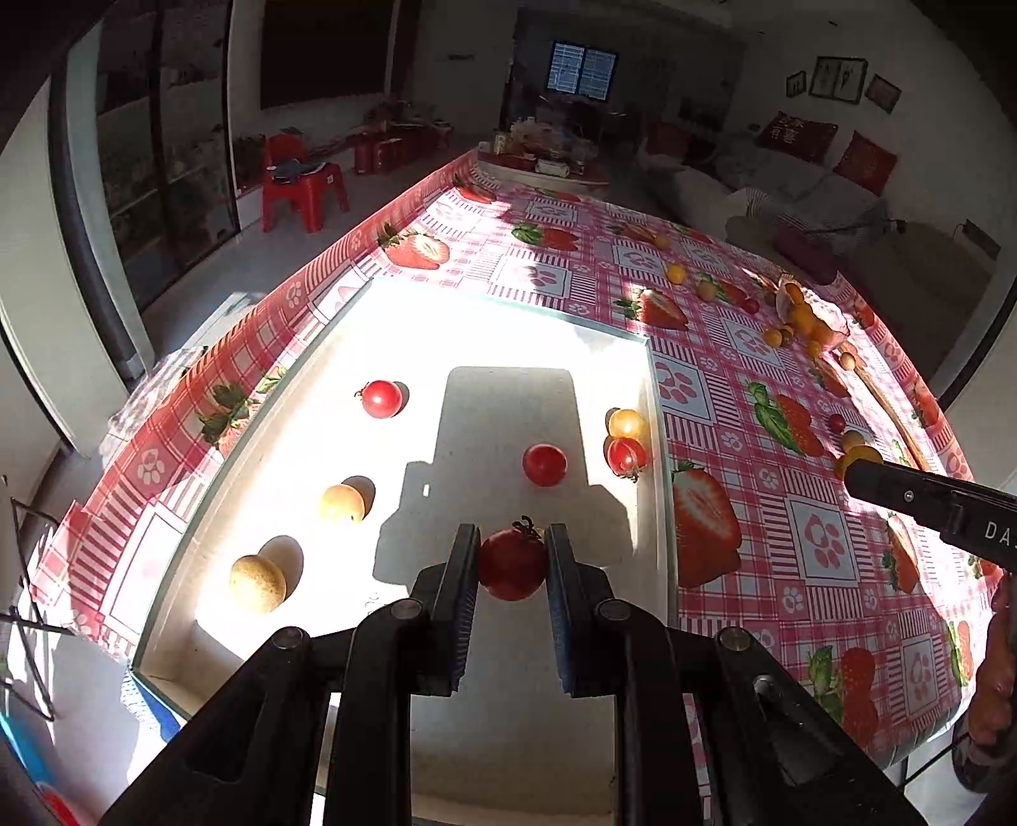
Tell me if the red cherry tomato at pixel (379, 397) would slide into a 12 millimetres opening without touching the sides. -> No
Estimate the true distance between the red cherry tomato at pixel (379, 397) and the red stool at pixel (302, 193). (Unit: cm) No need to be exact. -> About 197 centimetres, straight-line.
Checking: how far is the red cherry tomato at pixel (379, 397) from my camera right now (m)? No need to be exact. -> It's 0.21 metres away.
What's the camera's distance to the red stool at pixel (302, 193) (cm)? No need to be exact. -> Close to 147 centimetres.
